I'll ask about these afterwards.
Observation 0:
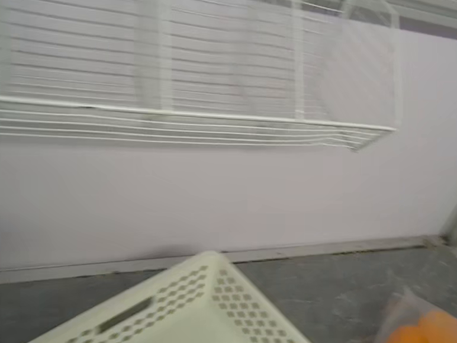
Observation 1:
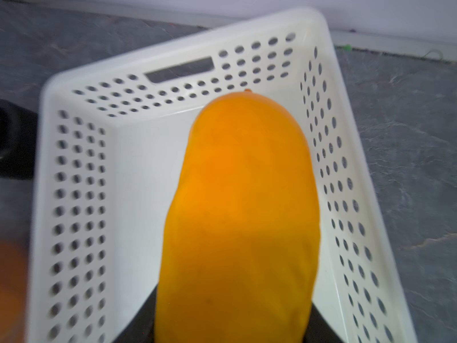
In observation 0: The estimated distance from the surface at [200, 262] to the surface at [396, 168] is 378 millimetres.
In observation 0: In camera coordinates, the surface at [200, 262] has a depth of 495 millimetres.
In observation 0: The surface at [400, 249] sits 726 millimetres from the camera.
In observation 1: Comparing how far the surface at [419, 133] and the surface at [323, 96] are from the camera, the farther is the surface at [419, 133].
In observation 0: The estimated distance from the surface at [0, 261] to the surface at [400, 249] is 650 millimetres.
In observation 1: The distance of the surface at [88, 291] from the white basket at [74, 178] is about 106 millimetres.
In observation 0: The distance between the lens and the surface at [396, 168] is 660 millimetres.
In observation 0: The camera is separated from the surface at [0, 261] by 540 millimetres.
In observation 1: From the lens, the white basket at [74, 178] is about 189 millimetres away.
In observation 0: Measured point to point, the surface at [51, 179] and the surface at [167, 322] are 214 millimetres apart.
